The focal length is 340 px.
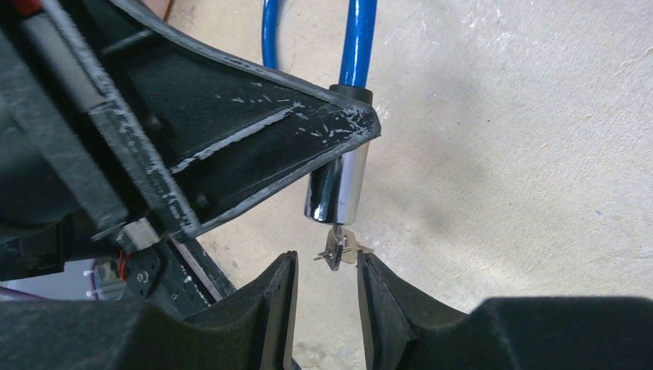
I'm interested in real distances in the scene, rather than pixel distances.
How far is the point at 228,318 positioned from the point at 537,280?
18.3 cm

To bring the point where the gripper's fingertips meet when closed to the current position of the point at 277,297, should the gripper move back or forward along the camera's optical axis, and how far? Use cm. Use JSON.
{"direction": "back", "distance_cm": 4.8}

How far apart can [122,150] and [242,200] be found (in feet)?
0.130

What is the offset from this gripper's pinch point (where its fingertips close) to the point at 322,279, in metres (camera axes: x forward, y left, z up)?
(0.124, 0.006, -0.037)

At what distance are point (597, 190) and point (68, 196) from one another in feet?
0.792

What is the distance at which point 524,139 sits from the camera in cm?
19.5

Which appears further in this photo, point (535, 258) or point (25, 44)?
point (535, 258)

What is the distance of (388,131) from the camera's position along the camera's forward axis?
0.242m

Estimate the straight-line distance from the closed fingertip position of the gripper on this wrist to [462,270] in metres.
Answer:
0.108

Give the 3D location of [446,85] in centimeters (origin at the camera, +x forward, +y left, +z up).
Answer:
(22.0, -7.5, 6.8)

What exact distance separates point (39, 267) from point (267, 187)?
0.349 meters

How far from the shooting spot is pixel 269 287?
0.099 m

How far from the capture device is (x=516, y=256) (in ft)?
0.640

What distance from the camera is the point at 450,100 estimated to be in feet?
0.716

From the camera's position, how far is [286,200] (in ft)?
0.958

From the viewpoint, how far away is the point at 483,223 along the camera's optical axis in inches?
8.09

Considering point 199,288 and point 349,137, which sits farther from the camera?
point 199,288

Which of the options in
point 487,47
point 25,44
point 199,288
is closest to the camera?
point 25,44

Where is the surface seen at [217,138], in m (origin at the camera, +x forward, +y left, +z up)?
(0.118, 0.040, 0.018)

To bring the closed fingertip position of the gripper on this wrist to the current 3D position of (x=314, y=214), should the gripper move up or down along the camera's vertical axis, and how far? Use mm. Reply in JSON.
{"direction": "up", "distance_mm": 25}

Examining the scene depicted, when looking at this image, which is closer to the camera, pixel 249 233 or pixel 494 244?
pixel 494 244

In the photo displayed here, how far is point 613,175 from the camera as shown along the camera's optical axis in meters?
0.172

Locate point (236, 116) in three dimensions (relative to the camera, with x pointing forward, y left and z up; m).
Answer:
(0.120, 0.034, 0.026)

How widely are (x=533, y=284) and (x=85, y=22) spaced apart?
233 mm

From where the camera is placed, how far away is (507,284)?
19.7cm

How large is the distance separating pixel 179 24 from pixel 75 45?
355mm

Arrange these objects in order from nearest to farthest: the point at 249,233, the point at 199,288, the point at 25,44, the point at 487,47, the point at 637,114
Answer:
1. the point at 25,44
2. the point at 637,114
3. the point at 487,47
4. the point at 249,233
5. the point at 199,288
